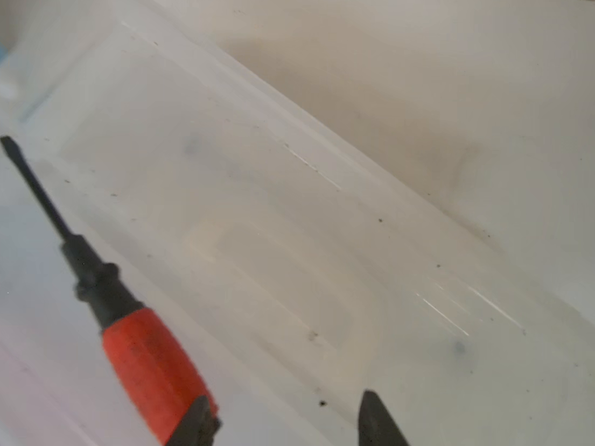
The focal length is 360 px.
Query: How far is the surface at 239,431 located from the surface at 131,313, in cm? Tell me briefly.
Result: About 14.1 centimetres, straight-line.
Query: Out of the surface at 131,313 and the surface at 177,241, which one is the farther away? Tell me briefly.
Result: The surface at 177,241 is further.
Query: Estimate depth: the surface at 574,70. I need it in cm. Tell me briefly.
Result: 28.9 centimetres or so.
